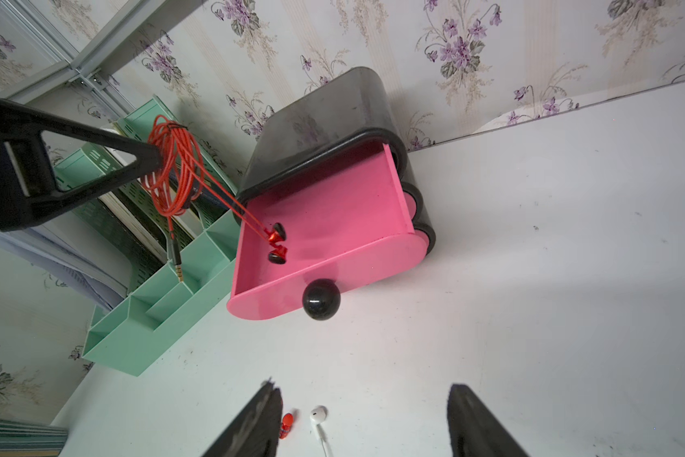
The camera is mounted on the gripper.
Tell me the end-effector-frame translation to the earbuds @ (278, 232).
left by 3.3 inches, down by 1.1 inches, forward by 7.6 inches
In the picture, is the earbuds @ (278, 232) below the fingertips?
nope
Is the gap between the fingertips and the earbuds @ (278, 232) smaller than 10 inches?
yep
